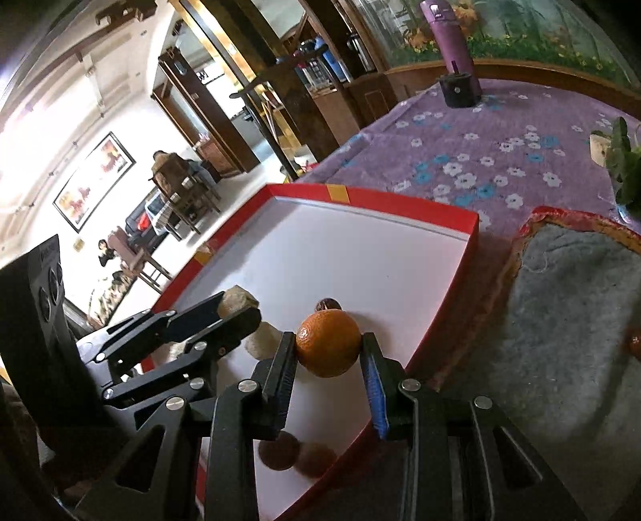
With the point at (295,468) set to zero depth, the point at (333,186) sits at 4.6 in.
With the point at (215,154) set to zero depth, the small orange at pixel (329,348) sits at -132.0 in.
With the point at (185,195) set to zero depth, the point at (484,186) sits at -92.1 in.
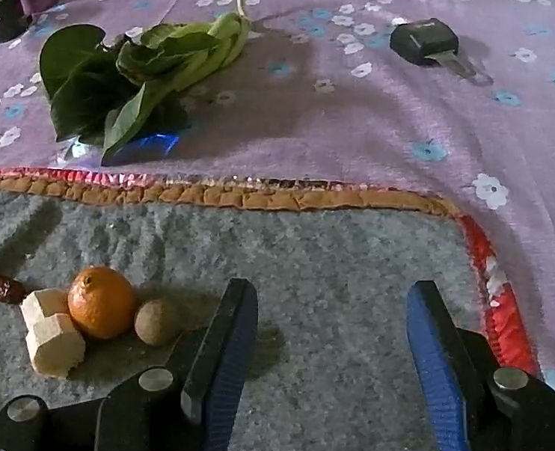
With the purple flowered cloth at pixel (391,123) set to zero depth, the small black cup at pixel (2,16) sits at 6.3 in.
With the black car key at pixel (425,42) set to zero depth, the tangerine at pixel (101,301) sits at -6.0 in.
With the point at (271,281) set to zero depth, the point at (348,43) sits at 6.6 in.
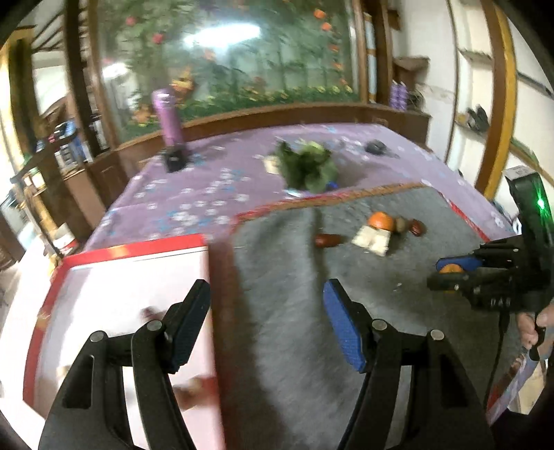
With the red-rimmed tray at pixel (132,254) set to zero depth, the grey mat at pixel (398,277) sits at -2.1 in.
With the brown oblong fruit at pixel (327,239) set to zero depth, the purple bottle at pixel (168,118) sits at 9.7 in.
